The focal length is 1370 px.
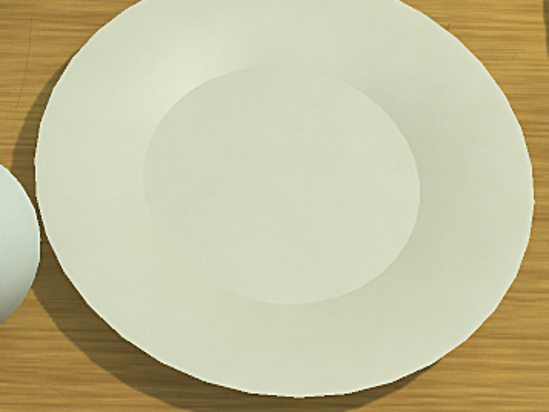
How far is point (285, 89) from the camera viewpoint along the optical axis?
529 mm

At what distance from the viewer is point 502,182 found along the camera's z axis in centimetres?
50.6

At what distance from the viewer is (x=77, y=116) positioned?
50.3cm

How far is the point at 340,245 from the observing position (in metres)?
0.50

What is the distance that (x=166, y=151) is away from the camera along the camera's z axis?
51.0 cm

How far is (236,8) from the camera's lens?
21.11 inches

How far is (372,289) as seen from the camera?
19.20 inches

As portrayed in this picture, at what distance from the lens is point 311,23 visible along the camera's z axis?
538 millimetres

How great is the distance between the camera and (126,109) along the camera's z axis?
1.676ft
